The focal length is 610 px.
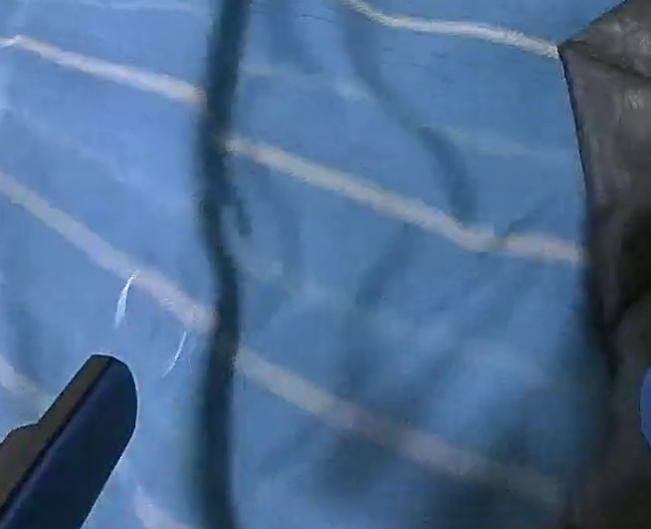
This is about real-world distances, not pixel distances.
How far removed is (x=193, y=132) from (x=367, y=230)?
0.071 m

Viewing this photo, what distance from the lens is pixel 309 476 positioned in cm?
17.4

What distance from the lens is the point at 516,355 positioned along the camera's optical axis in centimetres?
16.0

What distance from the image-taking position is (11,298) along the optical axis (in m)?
0.225

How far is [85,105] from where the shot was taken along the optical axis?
0.229 metres

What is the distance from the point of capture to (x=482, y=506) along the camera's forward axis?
0.156m

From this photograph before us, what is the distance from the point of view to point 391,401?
0.169 meters

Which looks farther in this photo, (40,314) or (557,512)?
(40,314)

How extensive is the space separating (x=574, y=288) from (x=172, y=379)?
0.125 meters

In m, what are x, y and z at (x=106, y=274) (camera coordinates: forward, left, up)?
(0.209, 0.078, -0.005)

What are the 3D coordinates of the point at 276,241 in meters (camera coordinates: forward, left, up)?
(0.190, 0.015, 0.007)

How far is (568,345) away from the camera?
15.5 cm

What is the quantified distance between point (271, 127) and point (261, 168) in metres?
0.015

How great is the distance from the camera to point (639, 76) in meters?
0.144

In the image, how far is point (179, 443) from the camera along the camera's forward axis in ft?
0.612

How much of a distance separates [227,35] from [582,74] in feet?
0.413

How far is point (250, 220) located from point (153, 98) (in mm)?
64

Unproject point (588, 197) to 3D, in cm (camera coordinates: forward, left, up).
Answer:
(15.5, -7.1, 1.7)

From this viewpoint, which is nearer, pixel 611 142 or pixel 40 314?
pixel 611 142

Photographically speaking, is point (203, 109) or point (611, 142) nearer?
point (611, 142)

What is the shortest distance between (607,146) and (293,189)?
96mm
